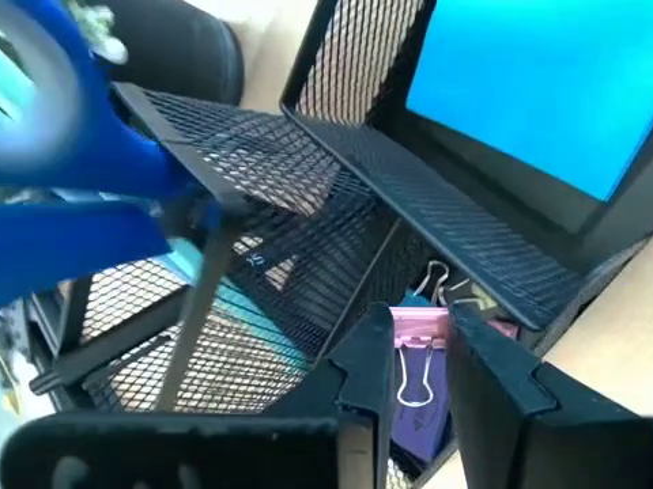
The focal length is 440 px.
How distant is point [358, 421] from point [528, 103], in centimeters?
The vector from point [528, 103] to point [358, 421] has a length of 11.3cm.

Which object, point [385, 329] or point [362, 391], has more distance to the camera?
Between point [362, 391] and point [385, 329], the one that lies farther from the camera is point [385, 329].

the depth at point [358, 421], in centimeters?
Point [358, 421] sits 5.4cm from the camera.

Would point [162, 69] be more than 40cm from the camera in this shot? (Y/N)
N

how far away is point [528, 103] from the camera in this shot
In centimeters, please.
The z-distance from the camera to point [528, 103] is 12.7cm.

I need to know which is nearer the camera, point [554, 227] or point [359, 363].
Weighing point [554, 227] against point [359, 363] for camera distance, the nearer is point [359, 363].

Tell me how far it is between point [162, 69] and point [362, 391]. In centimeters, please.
The estimated distance from point [362, 391] to point [162, 69] is 17.9cm.

